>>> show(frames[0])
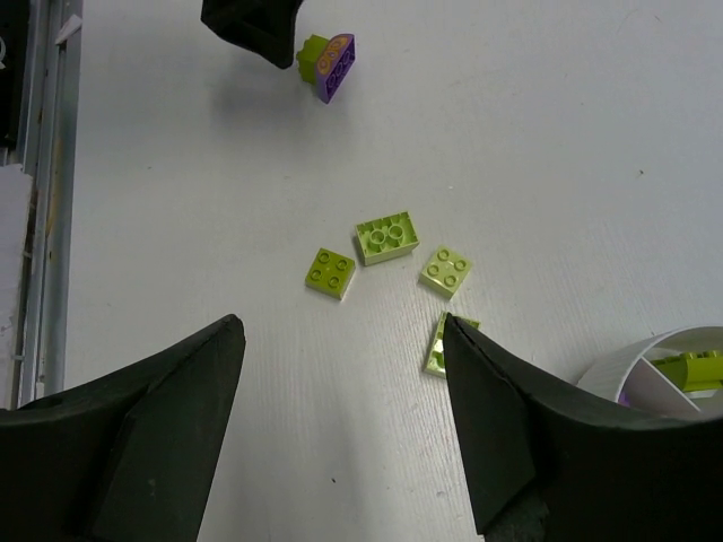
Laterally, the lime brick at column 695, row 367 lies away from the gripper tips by 22.0 cm to the right.
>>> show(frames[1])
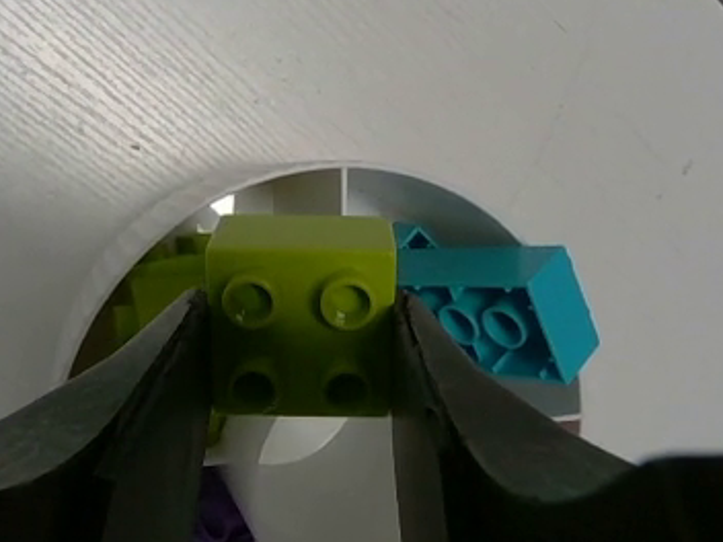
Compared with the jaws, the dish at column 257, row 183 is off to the left.
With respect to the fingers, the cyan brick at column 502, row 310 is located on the right.
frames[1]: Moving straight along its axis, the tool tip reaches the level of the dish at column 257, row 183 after 5.3 cm.
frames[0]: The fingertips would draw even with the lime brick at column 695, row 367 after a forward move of 5.2 cm.
